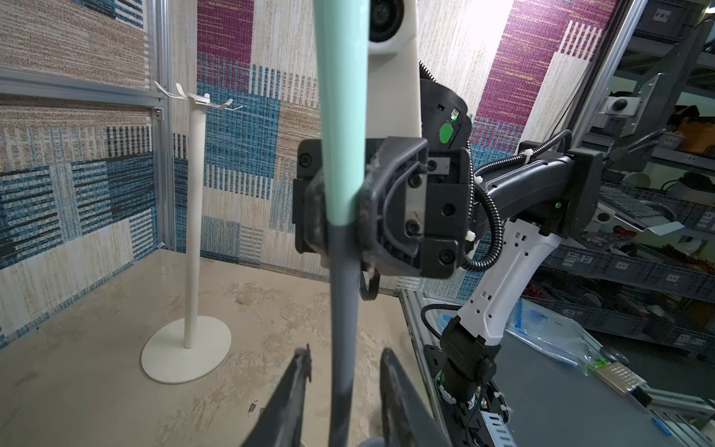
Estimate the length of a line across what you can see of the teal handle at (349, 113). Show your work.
Physical size ≈ 1.1 cm
Opposite edges: (320, 113), (366, 113)
Size in pixels = 366 − 320 = 46 px
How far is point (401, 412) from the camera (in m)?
0.070
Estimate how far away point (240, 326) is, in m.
0.531
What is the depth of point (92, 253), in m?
0.546
